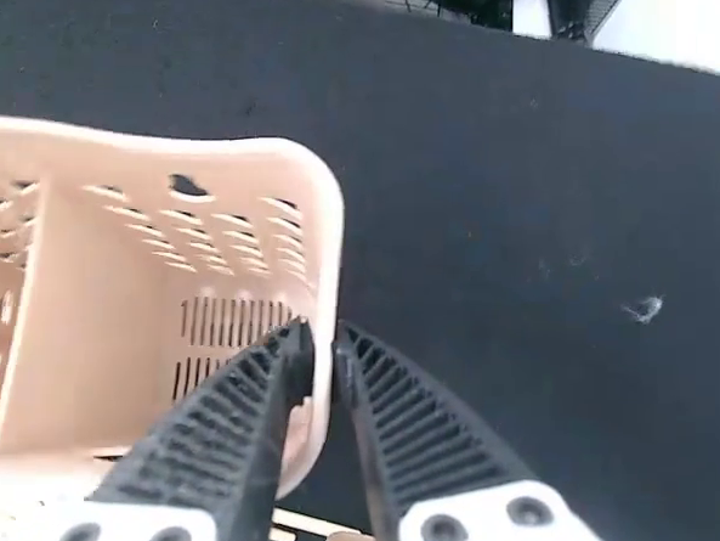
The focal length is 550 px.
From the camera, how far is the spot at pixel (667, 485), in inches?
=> 10.4 inches
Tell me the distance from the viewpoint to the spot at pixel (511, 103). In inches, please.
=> 12.7 inches
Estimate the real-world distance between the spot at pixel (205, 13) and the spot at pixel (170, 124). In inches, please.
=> 3.0 inches
